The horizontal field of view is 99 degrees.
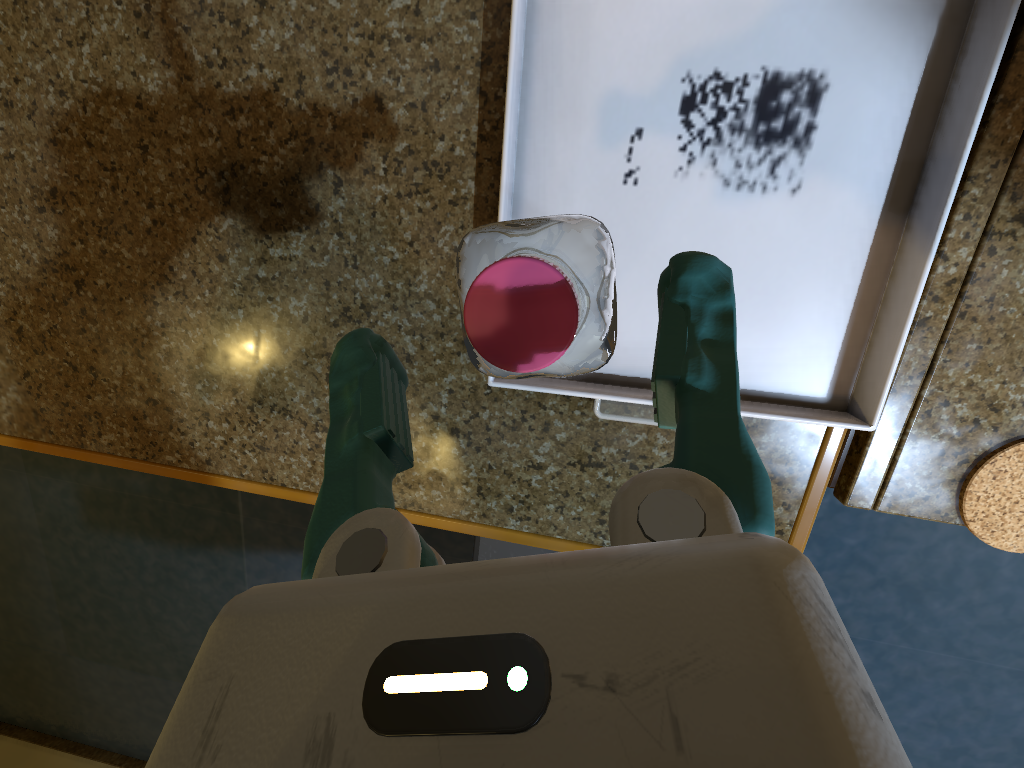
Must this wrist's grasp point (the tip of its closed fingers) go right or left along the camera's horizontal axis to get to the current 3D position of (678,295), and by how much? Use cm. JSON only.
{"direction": "right", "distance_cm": 3.4}

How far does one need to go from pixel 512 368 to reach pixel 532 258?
29 mm

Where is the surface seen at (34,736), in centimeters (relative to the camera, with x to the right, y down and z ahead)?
(-203.8, 150.4, 186.2)

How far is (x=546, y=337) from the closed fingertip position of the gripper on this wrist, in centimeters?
1.1

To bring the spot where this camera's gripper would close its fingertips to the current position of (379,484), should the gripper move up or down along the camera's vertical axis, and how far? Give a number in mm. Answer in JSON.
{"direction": "down", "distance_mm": 38}

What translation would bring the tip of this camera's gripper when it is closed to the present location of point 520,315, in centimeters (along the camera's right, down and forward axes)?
(0.0, -0.1, -0.8)

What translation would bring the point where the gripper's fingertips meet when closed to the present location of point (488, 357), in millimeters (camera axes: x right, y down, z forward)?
(-9, 10, -3)

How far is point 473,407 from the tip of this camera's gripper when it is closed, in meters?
0.235

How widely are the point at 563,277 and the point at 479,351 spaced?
0.097ft

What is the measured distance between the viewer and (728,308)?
0.302 ft

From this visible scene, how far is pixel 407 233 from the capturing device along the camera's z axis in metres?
0.322

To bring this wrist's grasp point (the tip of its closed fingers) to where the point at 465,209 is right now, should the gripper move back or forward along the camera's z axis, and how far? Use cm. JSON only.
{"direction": "forward", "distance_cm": 19.0}

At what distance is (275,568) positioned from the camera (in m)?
1.432

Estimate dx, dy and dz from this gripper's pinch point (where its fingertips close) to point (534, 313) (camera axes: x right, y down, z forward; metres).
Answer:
(0.003, -0.002, -0.008)

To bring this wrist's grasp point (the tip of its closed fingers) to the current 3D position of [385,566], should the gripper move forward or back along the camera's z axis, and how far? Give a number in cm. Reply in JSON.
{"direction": "back", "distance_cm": 5.2}

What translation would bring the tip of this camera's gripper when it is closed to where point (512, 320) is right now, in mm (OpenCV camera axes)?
(-2, 0, -7)

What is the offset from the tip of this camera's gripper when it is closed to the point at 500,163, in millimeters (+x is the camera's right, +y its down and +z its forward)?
(-10, -135, 178)

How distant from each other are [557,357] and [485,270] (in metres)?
0.029

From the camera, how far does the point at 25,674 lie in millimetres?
1786

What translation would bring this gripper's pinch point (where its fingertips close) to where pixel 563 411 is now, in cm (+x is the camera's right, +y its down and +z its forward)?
(3.8, 3.8, 22.0)
